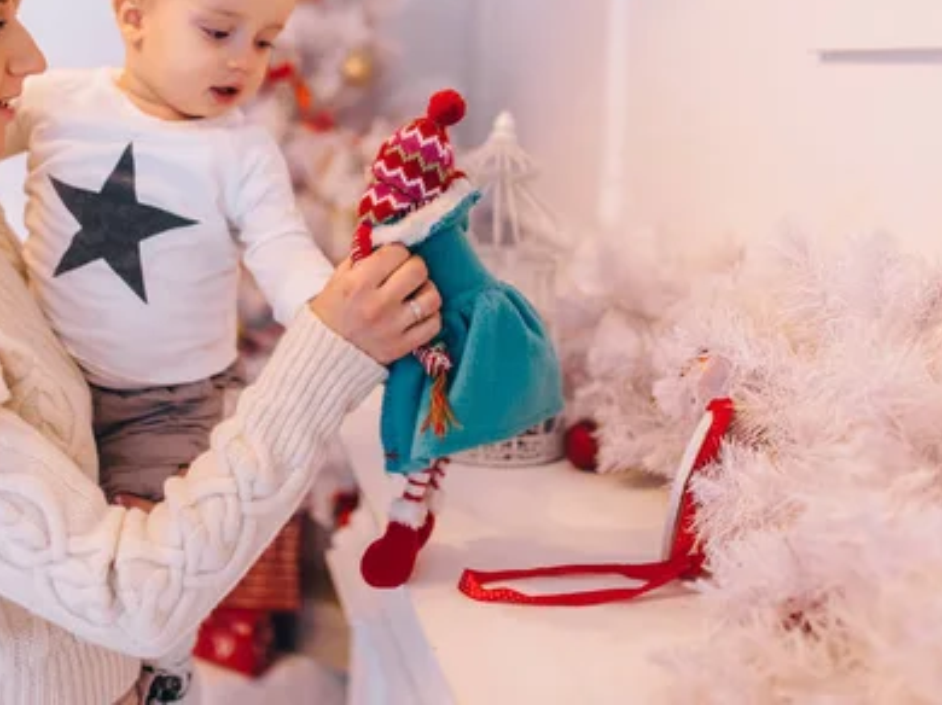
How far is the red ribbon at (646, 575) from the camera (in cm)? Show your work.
Edge pixels: (464, 596), (735, 409)
Actual size ≈ 32.1 cm
Size in the image = √((735 - 464)² + (596 - 409)²) = 329 px
Focal length ≈ 1160 px
Depth = focal length · actual size / size in the image = 1160 · 32.1 / 329 = 113.2 cm
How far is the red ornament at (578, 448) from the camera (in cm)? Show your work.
Edge pixels: (584, 418), (584, 471)
Actual size ≈ 6.9 cm
Size in the image = 471 - 418 = 53 px
Depth = focal length · actual size / size in the image = 1160 · 6.9 / 53 = 151.0 cm
